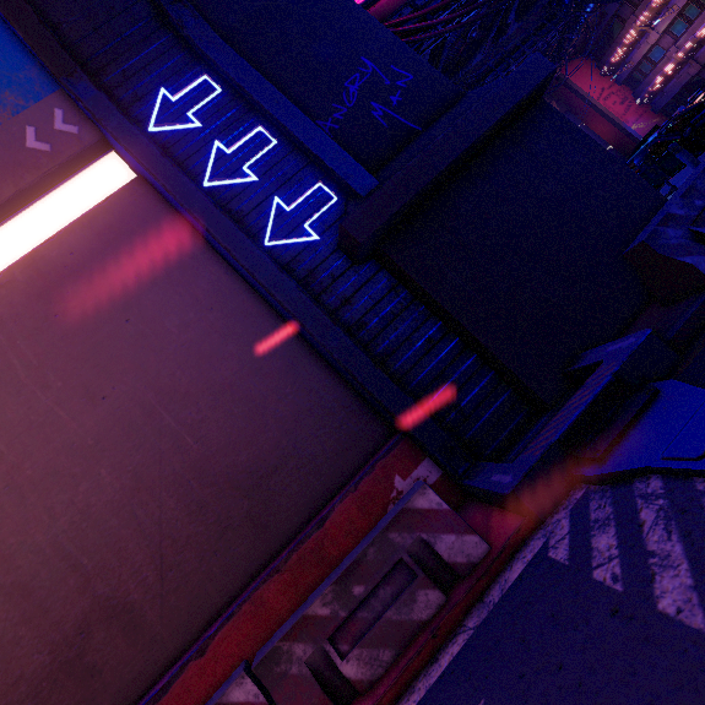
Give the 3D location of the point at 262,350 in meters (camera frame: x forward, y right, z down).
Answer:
(6.35, -1.47, -0.03)

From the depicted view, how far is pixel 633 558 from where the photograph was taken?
2695 millimetres

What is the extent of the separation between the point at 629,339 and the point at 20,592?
8.29m

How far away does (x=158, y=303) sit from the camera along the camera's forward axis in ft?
21.0

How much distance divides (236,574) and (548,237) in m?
6.77

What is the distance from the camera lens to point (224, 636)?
15.4 ft

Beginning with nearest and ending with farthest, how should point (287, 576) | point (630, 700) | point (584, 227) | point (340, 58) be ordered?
point (630, 700), point (287, 576), point (584, 227), point (340, 58)

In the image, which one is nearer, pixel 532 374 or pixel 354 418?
pixel 532 374

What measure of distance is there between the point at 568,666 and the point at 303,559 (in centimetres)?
340

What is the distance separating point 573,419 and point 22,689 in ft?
24.0

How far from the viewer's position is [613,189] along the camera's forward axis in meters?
6.37

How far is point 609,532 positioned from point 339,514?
10.5 feet

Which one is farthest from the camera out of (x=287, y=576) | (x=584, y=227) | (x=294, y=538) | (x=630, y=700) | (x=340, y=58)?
(x=340, y=58)

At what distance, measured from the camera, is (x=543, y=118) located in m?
6.61

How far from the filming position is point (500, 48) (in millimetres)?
27942

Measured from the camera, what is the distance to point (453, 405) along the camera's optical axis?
576cm

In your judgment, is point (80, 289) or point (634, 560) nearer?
point (634, 560)

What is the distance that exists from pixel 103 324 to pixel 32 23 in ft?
14.8

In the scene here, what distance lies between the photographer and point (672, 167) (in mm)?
12820

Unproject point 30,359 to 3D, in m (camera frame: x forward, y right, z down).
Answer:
(5.93, -5.01, 0.12)

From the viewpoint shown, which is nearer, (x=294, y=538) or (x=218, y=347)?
(x=294, y=538)

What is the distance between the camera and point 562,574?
3.08 meters

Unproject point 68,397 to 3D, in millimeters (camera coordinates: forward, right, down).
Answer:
(5836, -4351, 700)
